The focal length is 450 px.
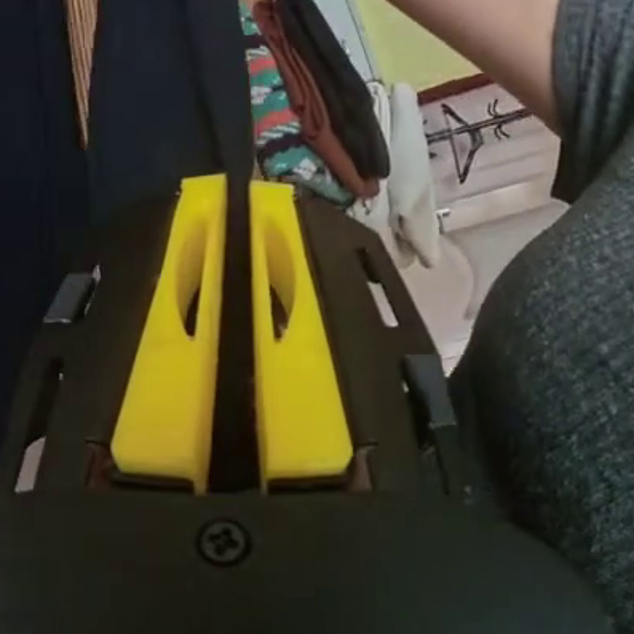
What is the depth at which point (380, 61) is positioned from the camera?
6.186ft

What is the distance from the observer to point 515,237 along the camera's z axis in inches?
92.88

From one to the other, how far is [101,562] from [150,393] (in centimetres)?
3.0

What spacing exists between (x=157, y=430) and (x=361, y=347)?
38mm

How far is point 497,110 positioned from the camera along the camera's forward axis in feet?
6.871

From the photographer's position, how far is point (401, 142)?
0.799 metres

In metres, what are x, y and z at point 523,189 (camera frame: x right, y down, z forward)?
(1.122, -0.617, 2.248)

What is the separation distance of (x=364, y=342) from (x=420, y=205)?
2.547ft

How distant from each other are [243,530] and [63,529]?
0.023 meters

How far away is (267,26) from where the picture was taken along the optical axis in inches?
23.40

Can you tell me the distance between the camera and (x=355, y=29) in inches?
68.67

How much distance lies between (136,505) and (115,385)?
0.024 meters

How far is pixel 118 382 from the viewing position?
2.86 inches

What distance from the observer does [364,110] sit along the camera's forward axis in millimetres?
636

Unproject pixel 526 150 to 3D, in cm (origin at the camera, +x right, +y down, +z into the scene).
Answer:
(114.1, -80.6, 217.7)

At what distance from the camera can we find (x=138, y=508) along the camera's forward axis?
55 millimetres

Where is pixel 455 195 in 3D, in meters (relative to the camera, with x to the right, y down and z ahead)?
(0.745, -0.602, 2.285)

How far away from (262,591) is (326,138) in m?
0.636
